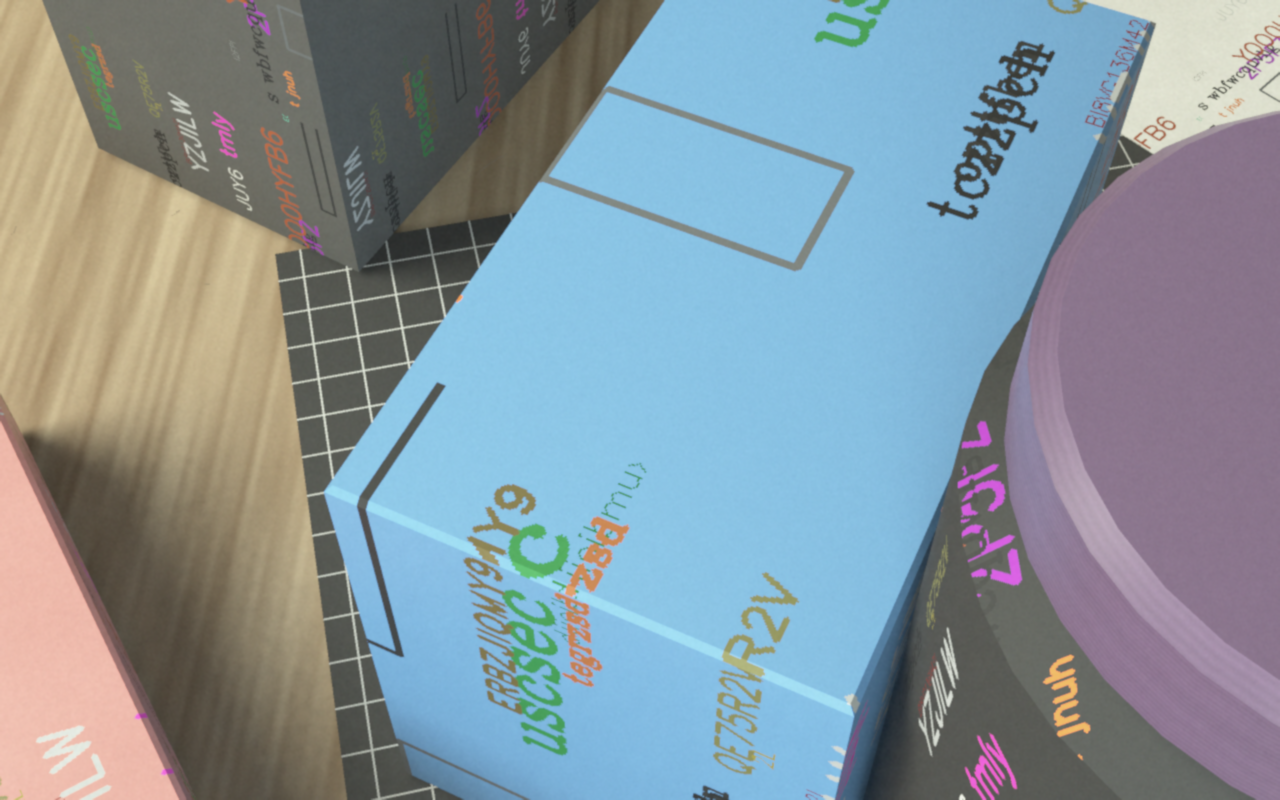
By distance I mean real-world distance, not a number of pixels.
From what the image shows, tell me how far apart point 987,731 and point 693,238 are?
0.265ft

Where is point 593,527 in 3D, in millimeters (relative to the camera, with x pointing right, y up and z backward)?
(-5, -14, -184)

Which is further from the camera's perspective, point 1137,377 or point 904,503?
point 904,503

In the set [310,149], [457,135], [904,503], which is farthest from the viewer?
[457,135]

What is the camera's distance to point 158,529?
27.9cm

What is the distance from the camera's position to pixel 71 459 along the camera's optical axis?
28.8 centimetres

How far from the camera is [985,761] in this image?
154 millimetres

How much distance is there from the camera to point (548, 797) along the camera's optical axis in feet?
0.763

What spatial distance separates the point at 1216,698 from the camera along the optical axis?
0.398 feet

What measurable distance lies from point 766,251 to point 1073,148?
0.044 m

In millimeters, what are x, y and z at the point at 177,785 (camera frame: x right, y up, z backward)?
(-59, -49, -212)

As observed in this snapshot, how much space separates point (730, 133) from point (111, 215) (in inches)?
5.97

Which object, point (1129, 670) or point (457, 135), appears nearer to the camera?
point (1129, 670)

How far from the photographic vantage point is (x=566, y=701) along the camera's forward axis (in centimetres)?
20.3

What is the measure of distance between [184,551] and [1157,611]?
0.630 ft

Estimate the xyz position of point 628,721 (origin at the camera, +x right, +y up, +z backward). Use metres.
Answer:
(-0.001, -0.038, -0.199)

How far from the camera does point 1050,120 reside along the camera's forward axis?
22.1 centimetres

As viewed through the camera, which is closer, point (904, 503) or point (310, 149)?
point (904, 503)

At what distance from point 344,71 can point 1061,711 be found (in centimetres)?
18.1

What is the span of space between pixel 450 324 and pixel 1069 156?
83 mm

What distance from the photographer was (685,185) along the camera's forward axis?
21.4cm

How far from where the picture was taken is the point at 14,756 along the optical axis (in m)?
0.214

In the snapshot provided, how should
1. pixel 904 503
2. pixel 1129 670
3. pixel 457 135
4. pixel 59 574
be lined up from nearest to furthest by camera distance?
pixel 1129 670 → pixel 904 503 → pixel 59 574 → pixel 457 135
